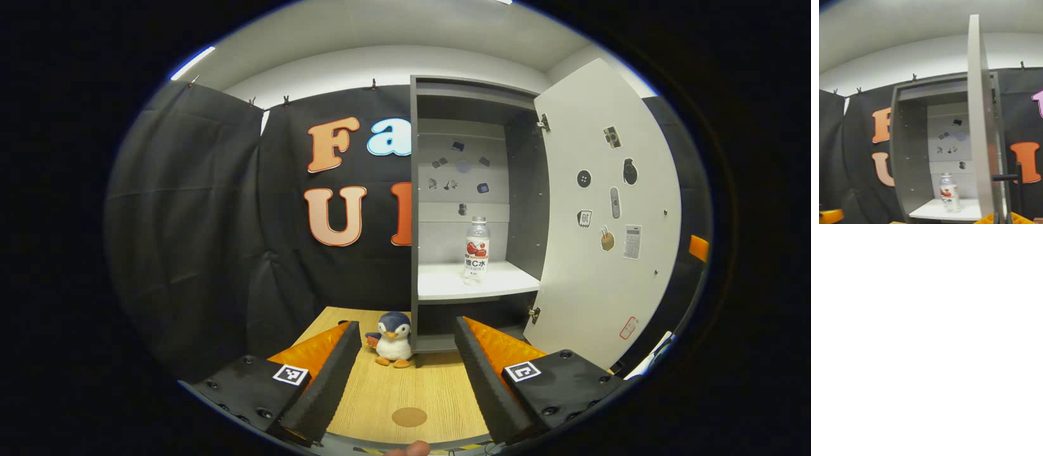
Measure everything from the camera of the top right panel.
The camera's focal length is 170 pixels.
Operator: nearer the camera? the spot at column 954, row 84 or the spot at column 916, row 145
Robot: The spot at column 954, row 84.
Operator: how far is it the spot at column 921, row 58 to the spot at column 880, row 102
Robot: Around 2.0 ft.
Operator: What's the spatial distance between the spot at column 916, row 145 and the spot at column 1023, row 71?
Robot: Around 3.1 ft.
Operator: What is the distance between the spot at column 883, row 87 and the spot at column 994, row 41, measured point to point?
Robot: Around 3.7 ft.
